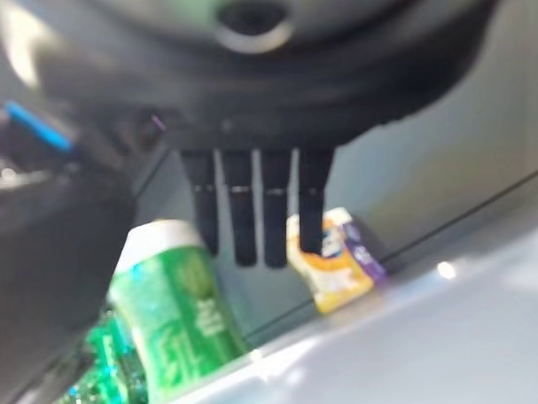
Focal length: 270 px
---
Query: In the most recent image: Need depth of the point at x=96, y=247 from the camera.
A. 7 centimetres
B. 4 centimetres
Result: A. 7 centimetres
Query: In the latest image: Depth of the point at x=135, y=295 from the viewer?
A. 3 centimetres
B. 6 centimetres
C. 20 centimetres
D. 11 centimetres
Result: D. 11 centimetres
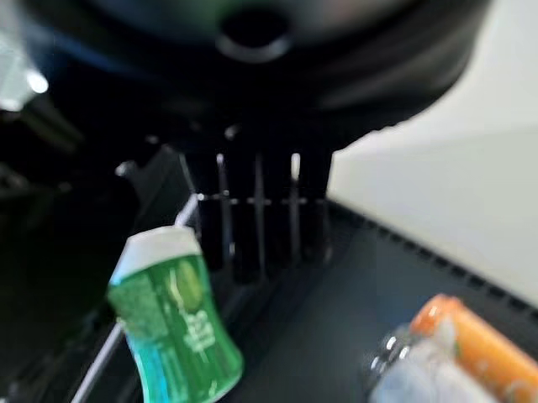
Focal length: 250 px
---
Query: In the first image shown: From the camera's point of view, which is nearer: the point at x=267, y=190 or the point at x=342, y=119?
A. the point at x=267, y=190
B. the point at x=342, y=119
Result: B. the point at x=342, y=119
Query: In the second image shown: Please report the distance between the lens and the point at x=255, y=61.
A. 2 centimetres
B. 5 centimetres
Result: B. 5 centimetres
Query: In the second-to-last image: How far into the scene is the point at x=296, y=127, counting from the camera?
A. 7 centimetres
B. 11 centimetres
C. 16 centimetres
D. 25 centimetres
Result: A. 7 centimetres
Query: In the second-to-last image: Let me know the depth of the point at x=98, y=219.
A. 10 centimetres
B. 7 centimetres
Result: B. 7 centimetres
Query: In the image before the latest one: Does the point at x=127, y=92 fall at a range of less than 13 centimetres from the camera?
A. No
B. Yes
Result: B. Yes
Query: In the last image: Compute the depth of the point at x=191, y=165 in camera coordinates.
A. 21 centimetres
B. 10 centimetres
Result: B. 10 centimetres
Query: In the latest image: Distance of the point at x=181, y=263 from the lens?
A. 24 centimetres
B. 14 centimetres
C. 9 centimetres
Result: C. 9 centimetres
